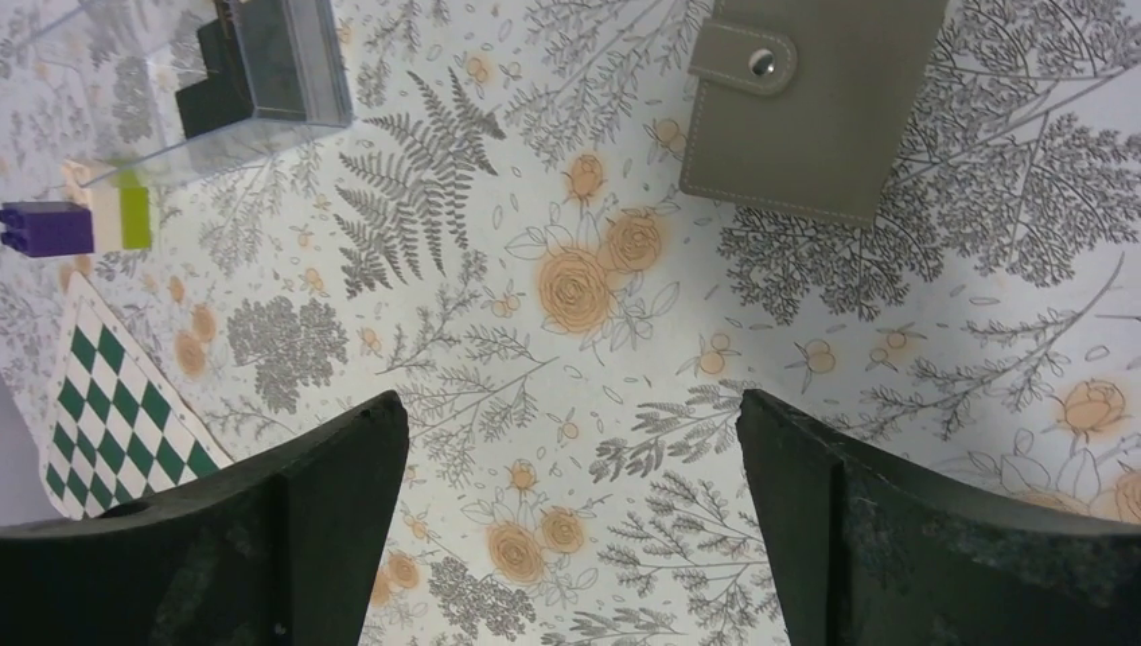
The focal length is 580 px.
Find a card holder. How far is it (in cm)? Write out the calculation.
Pixel: (807, 109)
Endpoints: (691, 73), (909, 115)
Size in pixels = √((909 − 691)² + (115 − 73)²) = 222 px
Real size ≈ 8.1 cm
Distance from the camera = focal length × real size / size in pixels = 580 × 8.1 / 222 = 21.2 cm
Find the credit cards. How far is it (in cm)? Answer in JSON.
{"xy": [261, 61], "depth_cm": 31.7}
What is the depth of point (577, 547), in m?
0.333
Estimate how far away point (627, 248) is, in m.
0.279
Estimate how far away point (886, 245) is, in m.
0.228
